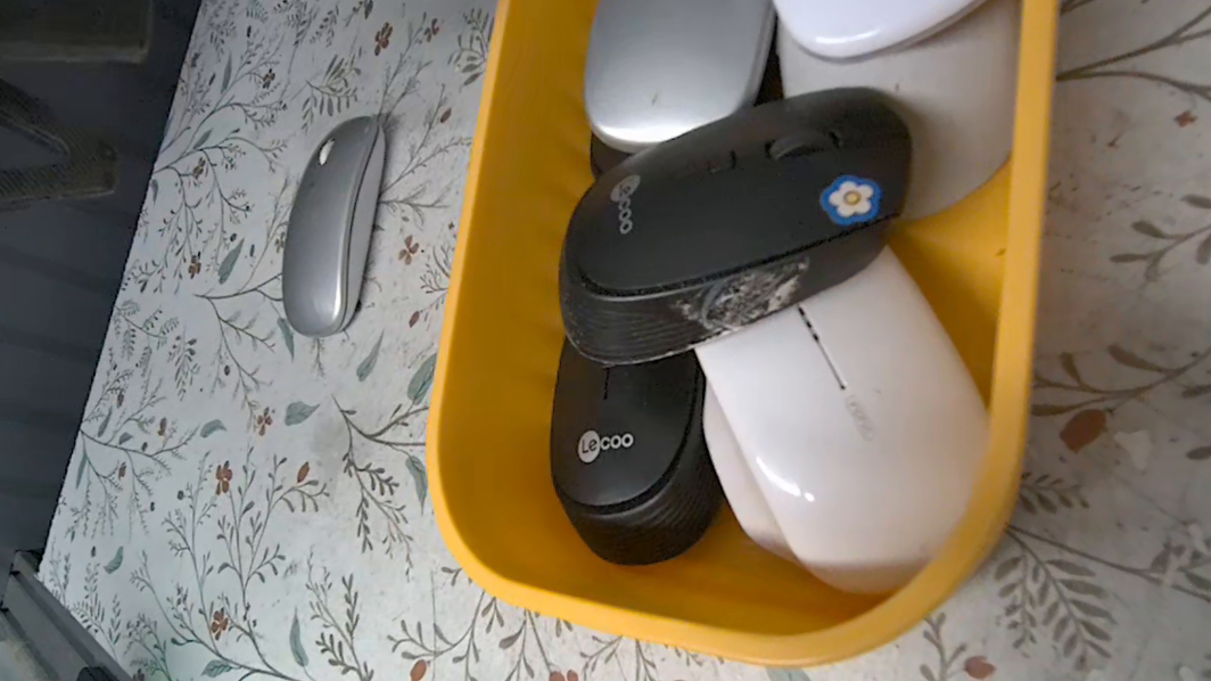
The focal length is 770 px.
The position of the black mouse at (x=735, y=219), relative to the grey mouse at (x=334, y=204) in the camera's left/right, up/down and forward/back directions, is 17.0 cm right, 5.9 cm down and 20.4 cm back.
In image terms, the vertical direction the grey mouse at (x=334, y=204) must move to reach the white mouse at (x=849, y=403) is down.
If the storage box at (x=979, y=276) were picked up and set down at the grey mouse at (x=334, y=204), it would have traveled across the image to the left.
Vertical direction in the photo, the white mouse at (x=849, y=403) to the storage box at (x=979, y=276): up.
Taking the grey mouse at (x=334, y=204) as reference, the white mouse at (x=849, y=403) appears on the right side in the photo.
